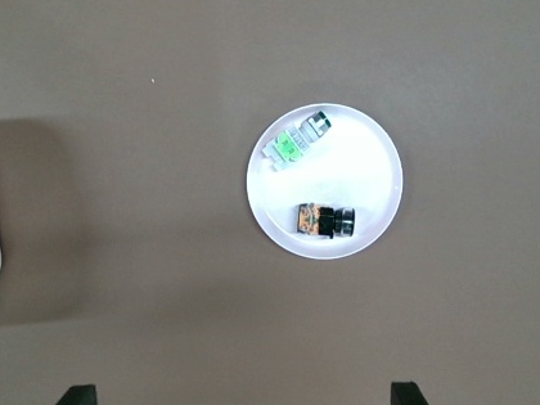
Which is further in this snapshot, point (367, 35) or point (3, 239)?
point (3, 239)

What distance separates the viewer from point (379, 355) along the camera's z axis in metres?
0.622

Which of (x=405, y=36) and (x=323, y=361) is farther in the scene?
(x=323, y=361)

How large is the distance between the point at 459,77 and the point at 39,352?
628mm

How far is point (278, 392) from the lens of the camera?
0.632 metres

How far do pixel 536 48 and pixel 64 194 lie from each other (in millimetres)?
595

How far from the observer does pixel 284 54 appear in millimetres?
594

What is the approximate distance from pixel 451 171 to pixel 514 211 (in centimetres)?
9.2

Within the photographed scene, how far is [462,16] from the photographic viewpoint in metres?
0.580

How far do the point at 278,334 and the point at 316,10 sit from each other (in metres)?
0.397

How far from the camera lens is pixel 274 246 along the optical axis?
615mm

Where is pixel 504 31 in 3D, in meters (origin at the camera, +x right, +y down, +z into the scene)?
(0.275, -0.201, 0.579)

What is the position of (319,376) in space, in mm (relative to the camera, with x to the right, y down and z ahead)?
(63, 221, 628)

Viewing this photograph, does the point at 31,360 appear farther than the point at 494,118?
Yes

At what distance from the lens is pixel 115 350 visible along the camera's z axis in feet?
2.087

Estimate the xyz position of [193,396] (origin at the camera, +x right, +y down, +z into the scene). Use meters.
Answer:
(-0.099, 0.251, 0.638)

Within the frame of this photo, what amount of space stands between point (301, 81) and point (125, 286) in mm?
334

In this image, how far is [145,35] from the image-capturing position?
598mm

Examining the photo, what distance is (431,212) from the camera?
1.978ft

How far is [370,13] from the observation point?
585 mm

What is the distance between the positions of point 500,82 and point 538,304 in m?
0.275
